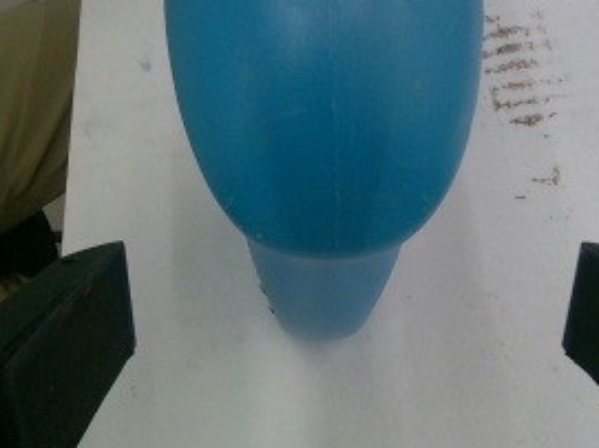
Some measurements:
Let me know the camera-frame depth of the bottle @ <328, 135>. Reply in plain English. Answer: In this image, the depth of the bottle @ <328, 135> is roughly 68 mm.
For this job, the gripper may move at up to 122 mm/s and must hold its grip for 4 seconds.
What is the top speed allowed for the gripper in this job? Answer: The gripper may move at up to 122 mm/s.
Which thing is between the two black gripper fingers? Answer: The blue plastic object
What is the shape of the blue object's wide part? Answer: Rounded, like an oval
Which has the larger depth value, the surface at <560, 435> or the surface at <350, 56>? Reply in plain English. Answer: Checking the surface at <560, 435> against the surface at <350, 56>, the farther from the camera turns out to be the surface at <560, 435>.
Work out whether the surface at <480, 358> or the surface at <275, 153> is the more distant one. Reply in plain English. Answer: Looking at the surface at <480, 358> and the surface at <275, 153>, the one further back is the surface at <480, 358>.
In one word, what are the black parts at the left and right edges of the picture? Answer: Gripper
